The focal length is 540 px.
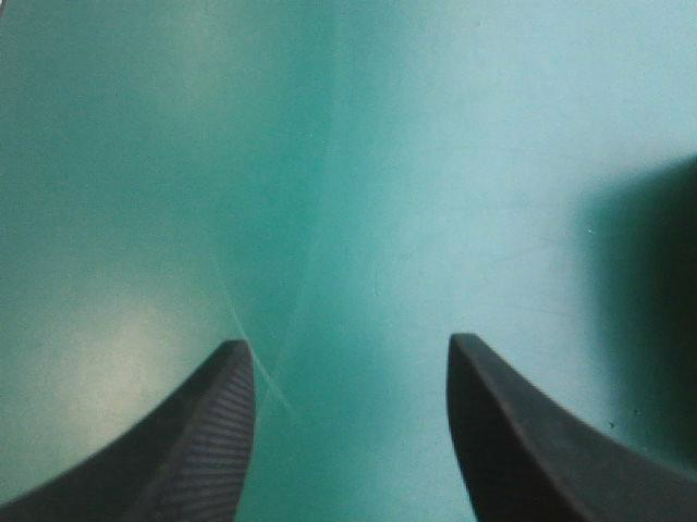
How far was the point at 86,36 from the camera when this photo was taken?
30.3cm

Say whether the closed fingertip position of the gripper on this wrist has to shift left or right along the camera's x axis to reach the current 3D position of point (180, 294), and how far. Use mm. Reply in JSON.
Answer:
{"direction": "left", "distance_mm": 86}

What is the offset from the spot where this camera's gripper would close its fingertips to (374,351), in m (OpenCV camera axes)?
(0.014, 0.029, 0.154)

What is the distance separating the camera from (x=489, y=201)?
288 millimetres

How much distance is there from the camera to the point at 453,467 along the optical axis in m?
0.265

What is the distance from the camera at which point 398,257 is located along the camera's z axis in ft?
0.928

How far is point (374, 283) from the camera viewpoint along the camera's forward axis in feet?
0.920

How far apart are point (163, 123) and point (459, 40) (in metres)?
0.169

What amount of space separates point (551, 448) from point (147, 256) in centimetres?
24.6

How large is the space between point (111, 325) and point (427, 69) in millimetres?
216

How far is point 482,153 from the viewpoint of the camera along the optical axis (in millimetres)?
292

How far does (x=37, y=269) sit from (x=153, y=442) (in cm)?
24.1

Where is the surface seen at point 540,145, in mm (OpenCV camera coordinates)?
(107, -48, 293)

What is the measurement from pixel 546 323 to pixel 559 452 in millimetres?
219

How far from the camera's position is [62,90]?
29.7 cm

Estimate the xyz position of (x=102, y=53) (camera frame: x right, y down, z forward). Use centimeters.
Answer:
(-13.3, -10.0, 30.1)

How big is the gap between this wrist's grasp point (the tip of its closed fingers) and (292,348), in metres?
0.158

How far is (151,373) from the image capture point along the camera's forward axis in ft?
0.889

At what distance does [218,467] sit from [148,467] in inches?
0.90

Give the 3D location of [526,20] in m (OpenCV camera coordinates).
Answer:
(0.102, -0.121, 0.305)

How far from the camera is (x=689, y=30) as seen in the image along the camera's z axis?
0.998 feet

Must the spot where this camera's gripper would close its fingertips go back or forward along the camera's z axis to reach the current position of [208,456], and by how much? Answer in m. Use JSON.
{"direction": "back", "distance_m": 0.033}
